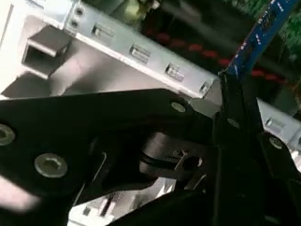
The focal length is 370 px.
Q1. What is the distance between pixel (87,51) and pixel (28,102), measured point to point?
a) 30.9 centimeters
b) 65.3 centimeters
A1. a

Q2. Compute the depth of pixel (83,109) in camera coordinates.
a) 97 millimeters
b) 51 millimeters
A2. a

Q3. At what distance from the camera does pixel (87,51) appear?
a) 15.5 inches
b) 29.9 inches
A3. a

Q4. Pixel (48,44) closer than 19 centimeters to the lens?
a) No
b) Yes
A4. a

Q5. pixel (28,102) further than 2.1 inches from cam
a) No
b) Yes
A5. b

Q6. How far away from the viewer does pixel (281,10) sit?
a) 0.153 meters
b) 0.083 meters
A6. a

